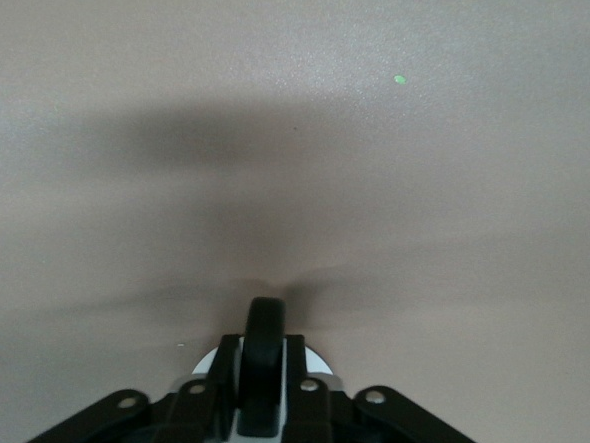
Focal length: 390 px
The handle at (x=264, y=324) lies at roughly 0.16 metres from the camera.
The range from the camera to the spot at (x=242, y=358) is 0.15 metres.
Of the spot at (x=13, y=152) and the spot at (x=152, y=378), the shallower in depth is the spot at (x=13, y=152).
